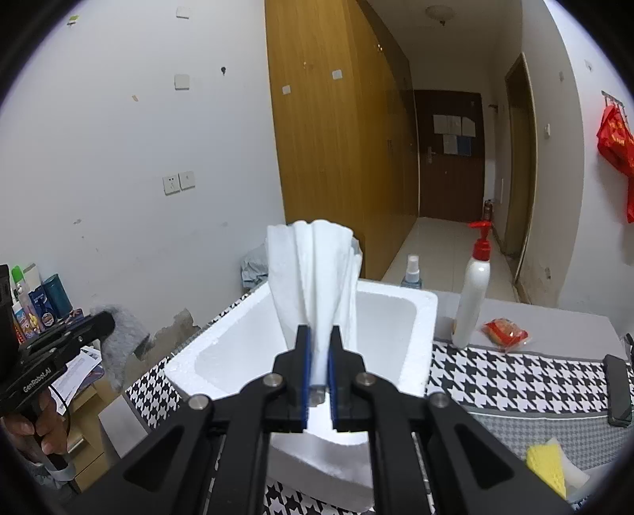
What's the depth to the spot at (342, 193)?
approx. 1423 mm
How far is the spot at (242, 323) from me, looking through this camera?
approx. 208 mm
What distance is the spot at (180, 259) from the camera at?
approx. 1050 mm
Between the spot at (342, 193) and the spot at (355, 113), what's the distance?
approx. 504 mm
